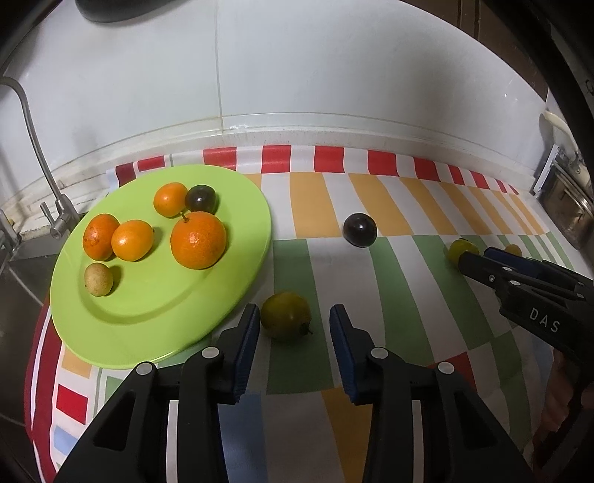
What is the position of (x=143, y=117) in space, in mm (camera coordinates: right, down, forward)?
(-194, -173, 207)

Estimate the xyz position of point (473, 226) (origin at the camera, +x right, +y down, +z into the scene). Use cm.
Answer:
(21.5, -3.2, 21.2)

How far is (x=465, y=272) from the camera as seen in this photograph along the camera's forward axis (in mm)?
140

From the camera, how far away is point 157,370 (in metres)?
0.07

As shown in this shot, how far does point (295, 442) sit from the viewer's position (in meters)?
0.09

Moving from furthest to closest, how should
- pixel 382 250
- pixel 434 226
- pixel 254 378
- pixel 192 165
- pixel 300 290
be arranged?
pixel 192 165, pixel 434 226, pixel 382 250, pixel 300 290, pixel 254 378

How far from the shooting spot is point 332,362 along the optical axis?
12.0 cm

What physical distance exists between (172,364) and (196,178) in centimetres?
18.3

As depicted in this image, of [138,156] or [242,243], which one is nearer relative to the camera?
[242,243]

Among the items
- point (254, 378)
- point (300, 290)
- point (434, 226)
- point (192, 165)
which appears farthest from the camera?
point (192, 165)

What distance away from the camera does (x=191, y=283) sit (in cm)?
14.5

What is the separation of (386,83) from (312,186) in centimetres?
17.6

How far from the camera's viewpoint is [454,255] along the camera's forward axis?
0.533 feet

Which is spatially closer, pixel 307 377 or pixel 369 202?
pixel 307 377

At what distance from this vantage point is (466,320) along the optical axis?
134 mm

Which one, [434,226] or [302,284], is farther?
[434,226]

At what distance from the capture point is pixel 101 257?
0.14m

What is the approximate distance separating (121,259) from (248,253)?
10.7 centimetres

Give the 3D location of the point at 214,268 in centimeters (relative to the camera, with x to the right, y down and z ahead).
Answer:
(-5.4, 1.1, 14.9)

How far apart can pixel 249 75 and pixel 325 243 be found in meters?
0.21

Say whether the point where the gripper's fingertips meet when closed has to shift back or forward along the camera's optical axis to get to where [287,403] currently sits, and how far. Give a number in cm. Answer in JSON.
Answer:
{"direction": "back", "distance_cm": 2.7}

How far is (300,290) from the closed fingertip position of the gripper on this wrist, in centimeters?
2.4

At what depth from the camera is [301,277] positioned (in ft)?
0.53

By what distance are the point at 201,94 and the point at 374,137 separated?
22.6 centimetres

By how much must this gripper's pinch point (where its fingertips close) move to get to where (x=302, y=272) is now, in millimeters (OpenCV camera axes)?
(6, -21, 32)

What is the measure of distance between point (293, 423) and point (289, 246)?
0.13 m

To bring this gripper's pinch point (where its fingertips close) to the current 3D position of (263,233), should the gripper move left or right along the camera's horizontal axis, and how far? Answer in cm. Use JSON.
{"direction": "left", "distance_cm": 2.2}
